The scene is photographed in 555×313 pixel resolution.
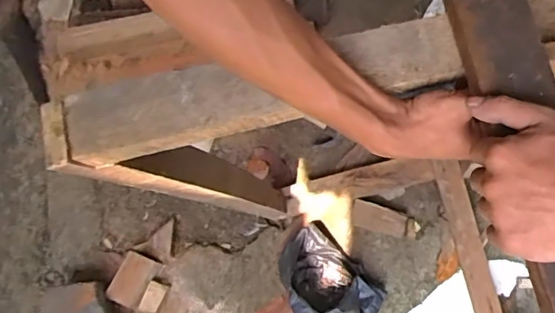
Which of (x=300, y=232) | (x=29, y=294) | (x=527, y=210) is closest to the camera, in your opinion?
(x=527, y=210)

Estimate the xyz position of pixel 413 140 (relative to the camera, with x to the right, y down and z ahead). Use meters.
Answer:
(0.113, -0.013, 0.414)

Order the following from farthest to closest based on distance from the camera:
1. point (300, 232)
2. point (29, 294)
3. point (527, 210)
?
point (29, 294)
point (300, 232)
point (527, 210)

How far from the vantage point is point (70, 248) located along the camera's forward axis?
117.7 cm

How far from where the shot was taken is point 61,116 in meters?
0.49

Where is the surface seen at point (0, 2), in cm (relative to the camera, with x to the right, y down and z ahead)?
(-59.6, -35.0, 136.0)

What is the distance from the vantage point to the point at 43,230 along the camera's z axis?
1235 millimetres

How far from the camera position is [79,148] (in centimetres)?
47.9

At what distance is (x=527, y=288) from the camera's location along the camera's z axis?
99.4cm

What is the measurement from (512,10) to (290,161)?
0.81m

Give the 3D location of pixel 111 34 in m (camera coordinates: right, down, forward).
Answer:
(-0.322, -0.252, 1.185)

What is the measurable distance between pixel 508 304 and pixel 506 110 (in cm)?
77.8

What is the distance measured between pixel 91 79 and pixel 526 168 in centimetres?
111.1

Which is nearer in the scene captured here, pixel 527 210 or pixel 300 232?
pixel 527 210

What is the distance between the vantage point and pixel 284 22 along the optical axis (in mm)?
367

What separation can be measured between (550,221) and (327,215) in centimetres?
79.6

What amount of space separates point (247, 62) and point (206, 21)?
37 millimetres

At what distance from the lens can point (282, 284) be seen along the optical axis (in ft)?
3.56

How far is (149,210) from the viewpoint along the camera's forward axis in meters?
1.21

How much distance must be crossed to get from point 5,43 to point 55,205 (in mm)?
385

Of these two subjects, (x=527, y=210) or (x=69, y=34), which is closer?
(x=527, y=210)

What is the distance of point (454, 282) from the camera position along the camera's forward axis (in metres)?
1.02
